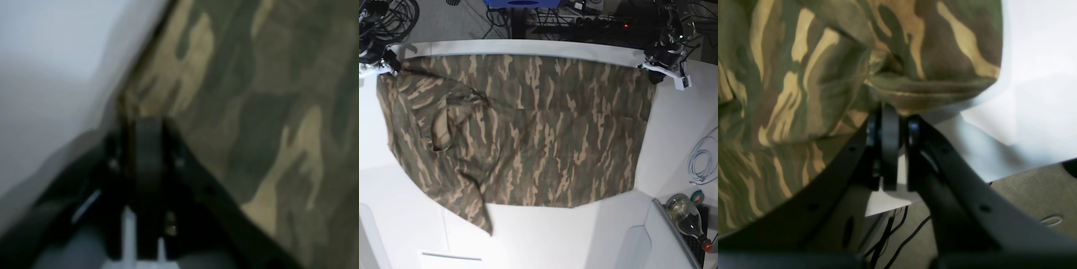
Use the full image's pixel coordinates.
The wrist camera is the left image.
### Determine the distance from the spot at (334, 215) to the spot at (30, 228).
[A] 6.5 centimeters
[B] 12.5 centimeters
B

### how far the spot at (270, 210) from the spot at (191, 62)
[A] 4.6 centimeters
[B] 12.8 centimeters
[C] 9.1 centimeters
[D] 6.5 centimeters
D

### At what distance from the camera does the spot at (152, 186) appear?
[A] 21.0 centimeters
[B] 9.7 centimeters
[C] 4.5 centimeters
[D] 2.1 centimeters
B

### what is distance of the spot at (191, 62) to the camera
[A] 3.5 centimeters
[B] 6.8 centimeters
[C] 1.9 centimeters
[D] 12.9 centimeters
D

### Is the camera closer to the spot at (202, 12) than to the spot at (30, 228)?
[A] Yes
[B] No
B

### If I'm looking through this camera, how far away is the spot at (334, 215)?
[A] 14.6 centimeters
[B] 7.8 centimeters
[C] 2.3 centimeters
[D] 4.2 centimeters
A

### If I'm looking through this camera, how far away is the spot at (298, 162)?
[A] 14.2 centimeters
[B] 29.1 centimeters
A

### depth from camera for the spot at (270, 210)
[A] 6.3 centimeters
[B] 13.4 centimeters
[C] 61.8 centimeters
[D] 28.8 centimeters
B

